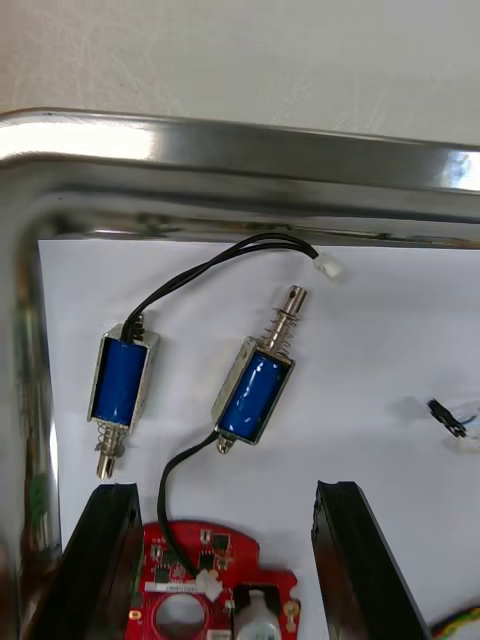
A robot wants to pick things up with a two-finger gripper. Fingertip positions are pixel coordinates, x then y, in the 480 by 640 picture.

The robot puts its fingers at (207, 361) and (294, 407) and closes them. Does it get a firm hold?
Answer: Yes

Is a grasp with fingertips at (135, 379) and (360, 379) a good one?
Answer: No

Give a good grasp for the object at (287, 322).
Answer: [[205, 347], [309, 394]]

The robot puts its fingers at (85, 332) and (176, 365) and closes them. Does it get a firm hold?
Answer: Yes

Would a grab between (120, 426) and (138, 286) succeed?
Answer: No

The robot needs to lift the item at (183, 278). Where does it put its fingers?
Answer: [[61, 323], [193, 391]]

